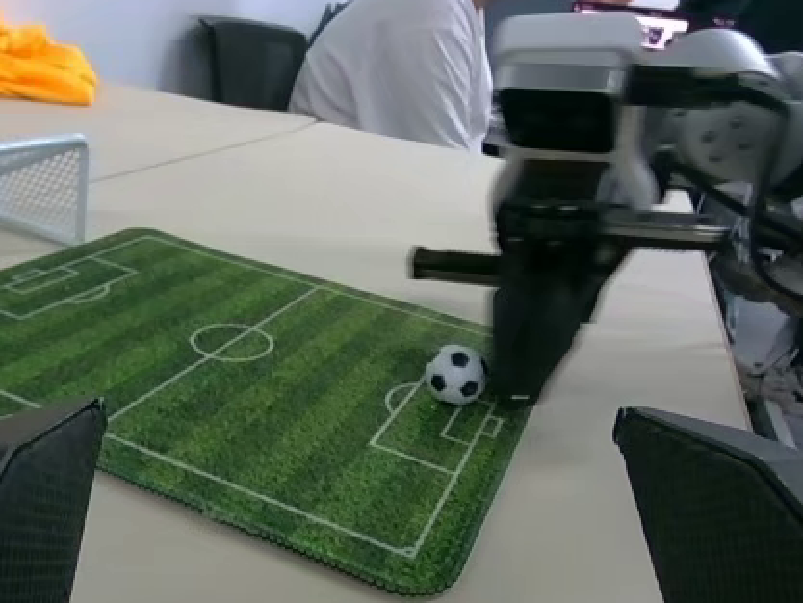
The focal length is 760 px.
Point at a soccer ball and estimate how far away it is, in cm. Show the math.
Position in the image: (455, 378)
Endpoints: (428, 367), (486, 384)
Size in pixels = √((486 - 428)² + (384 - 367)²) = 60 px
Real size ≈ 2.2 cm
Distance from the camera = focal length × real size / size in pixels = 760 × 2.2 / 60 = 27.9 cm
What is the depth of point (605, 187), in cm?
27.6
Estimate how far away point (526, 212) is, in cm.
27.9
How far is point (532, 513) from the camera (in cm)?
22.8
